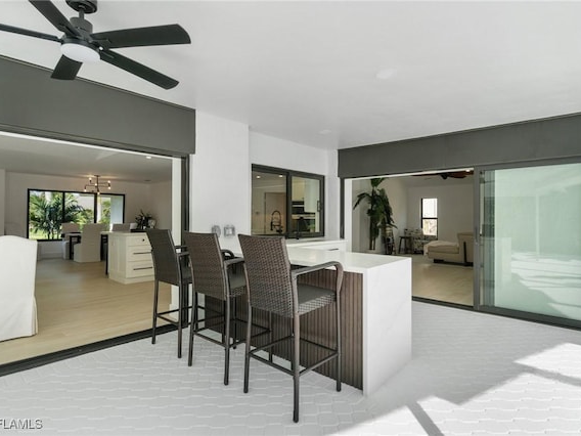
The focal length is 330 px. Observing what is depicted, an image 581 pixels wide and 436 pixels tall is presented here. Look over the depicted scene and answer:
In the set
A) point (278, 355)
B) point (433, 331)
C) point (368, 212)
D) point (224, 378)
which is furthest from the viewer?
point (368, 212)

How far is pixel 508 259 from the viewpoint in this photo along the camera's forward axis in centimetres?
404

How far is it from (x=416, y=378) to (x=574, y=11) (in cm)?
252

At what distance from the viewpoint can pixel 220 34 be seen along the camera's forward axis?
213cm

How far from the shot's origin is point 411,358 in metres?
2.79

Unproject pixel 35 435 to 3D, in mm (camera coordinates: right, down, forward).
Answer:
(-1410, 1202, 1865)

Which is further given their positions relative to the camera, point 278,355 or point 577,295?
point 577,295

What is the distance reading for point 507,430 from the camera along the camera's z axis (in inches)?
73.4

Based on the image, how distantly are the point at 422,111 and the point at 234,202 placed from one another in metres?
2.39

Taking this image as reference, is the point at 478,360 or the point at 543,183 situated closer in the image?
the point at 478,360

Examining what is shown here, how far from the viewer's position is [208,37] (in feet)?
7.10

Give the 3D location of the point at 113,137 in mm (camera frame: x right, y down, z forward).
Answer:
(-1635, -741, 3093)

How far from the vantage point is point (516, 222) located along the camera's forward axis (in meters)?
3.99

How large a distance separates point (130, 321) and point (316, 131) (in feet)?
10.7

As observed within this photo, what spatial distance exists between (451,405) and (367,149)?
3912 millimetres

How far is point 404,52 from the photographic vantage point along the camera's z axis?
2.31m

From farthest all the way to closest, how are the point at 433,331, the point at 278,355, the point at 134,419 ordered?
the point at 433,331
the point at 278,355
the point at 134,419

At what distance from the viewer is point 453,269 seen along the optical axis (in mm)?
7285

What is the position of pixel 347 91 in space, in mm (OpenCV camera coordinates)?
(528, -1172, 3054)

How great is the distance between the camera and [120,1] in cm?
180

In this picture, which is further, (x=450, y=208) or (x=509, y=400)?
(x=450, y=208)

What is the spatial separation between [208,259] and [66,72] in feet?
4.98

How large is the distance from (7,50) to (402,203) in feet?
33.2
